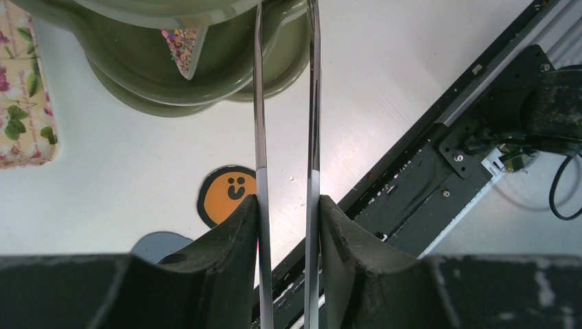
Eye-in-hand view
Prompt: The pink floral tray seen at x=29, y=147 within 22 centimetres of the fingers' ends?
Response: nope

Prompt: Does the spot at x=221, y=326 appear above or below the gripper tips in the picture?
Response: below

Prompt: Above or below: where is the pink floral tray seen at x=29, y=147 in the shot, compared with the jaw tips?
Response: above

